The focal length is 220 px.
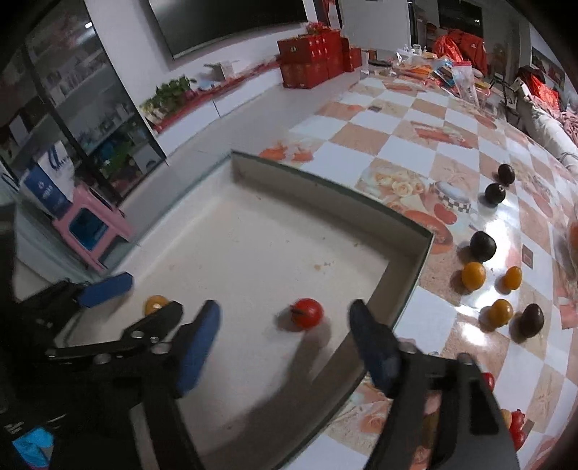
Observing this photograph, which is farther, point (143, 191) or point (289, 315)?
point (143, 191)

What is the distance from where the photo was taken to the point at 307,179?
0.18 metres

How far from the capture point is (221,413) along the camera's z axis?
115 millimetres

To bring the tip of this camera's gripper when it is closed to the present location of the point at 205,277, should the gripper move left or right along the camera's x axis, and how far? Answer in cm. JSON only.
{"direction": "left", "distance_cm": 6.6}

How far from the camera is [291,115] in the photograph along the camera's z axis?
1432 mm

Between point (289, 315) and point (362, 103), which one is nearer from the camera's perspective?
point (289, 315)

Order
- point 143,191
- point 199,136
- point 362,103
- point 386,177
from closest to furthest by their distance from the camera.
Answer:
point 386,177, point 362,103, point 143,191, point 199,136

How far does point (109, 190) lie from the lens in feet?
3.75

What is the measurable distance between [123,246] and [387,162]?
1381 millimetres

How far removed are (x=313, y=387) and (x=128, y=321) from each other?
175 mm

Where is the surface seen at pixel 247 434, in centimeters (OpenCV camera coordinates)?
(-2.3, 12.1, 10.5)

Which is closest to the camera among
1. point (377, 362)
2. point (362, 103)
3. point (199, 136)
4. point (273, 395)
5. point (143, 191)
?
point (377, 362)

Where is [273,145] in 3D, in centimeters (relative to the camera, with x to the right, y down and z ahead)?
(-1.3, -13.2, 26.7)

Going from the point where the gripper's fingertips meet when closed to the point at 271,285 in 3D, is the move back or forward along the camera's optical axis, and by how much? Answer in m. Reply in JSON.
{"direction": "forward", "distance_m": 0.033}

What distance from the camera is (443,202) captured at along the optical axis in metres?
0.17

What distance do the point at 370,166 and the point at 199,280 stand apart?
0.20 metres

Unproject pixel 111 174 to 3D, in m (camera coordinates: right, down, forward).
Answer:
(-1.173, -0.494, 1.115)

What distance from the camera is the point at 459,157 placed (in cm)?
20.2

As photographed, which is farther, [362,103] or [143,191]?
[143,191]

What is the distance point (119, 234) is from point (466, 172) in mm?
1427

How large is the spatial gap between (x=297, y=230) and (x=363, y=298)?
0.08 meters

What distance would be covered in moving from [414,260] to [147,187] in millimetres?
1620

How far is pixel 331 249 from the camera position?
16.9cm

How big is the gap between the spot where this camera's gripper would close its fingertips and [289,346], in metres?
0.03

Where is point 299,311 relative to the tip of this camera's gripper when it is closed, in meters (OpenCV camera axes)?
(0.008, 0.002, 0.000)

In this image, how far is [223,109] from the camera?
4.994ft

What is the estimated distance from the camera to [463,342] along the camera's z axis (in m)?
0.11
